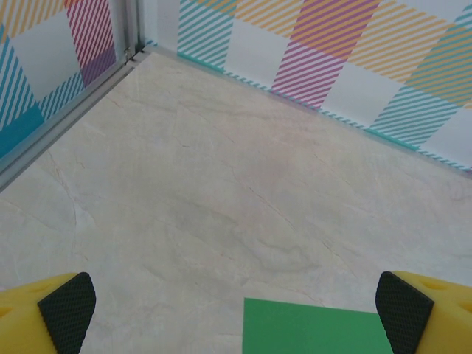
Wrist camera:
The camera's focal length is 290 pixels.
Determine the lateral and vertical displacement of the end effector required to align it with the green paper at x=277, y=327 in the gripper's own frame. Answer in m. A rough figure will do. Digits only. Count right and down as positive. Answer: [+0.04, +0.17]
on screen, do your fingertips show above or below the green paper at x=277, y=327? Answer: above
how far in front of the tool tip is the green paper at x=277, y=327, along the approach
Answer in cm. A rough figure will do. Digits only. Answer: 11
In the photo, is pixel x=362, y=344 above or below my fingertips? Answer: below
